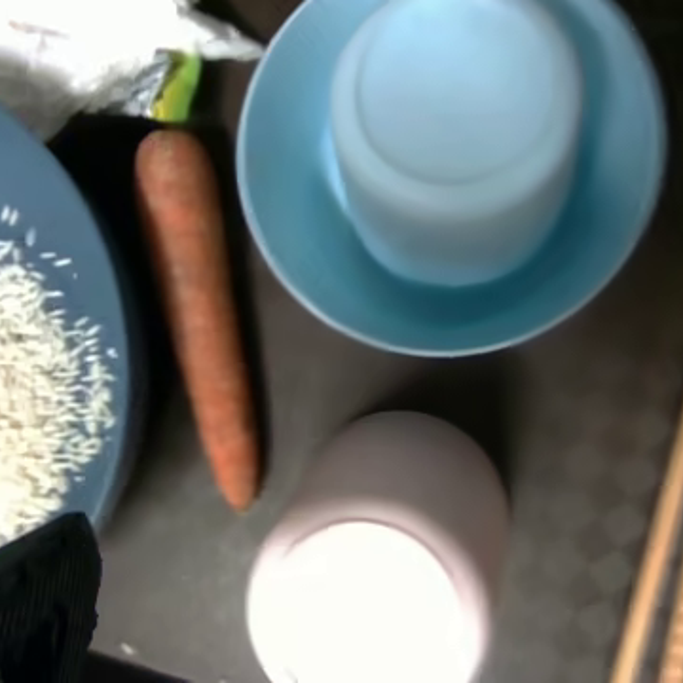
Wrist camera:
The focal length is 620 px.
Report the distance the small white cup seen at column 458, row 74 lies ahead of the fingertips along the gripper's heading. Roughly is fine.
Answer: Around 8 centimeters to go.
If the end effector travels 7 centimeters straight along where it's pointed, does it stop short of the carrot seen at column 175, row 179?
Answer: yep
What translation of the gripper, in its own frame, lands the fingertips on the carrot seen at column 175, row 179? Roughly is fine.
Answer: Using the gripper's own axes, the move from the fingertips to the carrot seen at column 175, row 179 is 7 centimeters to the left, 3 centimeters up and 14 centimeters forward.
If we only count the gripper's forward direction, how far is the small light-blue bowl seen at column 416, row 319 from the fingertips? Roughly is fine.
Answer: Close to 11 centimeters.
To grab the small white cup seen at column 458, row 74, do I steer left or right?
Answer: Right.
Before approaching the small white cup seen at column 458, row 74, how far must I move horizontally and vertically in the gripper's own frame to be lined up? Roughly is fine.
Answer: Shift 2 centimeters to the right and 7 centimeters up.
